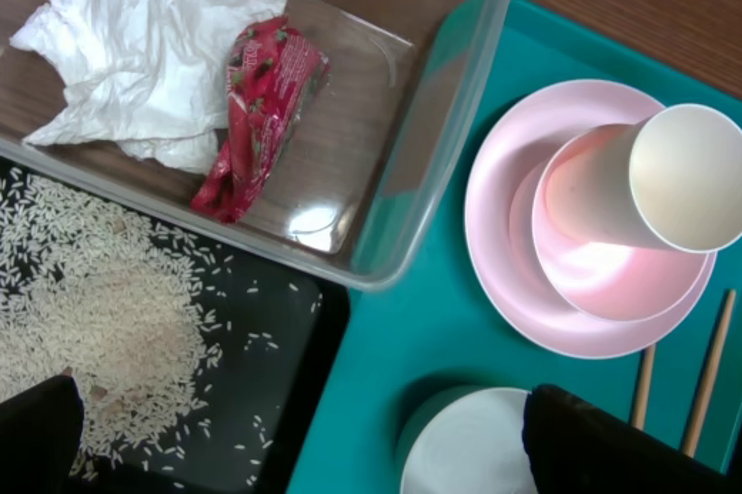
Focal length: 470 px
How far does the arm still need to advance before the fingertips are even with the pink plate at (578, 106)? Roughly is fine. 26 cm
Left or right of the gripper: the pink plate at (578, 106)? right
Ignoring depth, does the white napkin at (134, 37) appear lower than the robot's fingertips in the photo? no
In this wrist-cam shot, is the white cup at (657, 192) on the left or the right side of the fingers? right
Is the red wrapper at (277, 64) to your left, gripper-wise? yes
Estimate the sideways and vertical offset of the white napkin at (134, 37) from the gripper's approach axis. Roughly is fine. left by 10 cm, then up by 6 cm
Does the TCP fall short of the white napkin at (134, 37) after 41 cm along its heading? no
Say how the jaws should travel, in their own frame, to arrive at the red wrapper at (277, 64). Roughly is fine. left by 2 cm, then up by 5 cm, then forward by 21 cm
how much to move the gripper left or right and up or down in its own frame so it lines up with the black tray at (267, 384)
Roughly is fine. left by 2 cm, then down by 15 cm
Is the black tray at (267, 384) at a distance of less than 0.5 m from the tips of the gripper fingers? yes
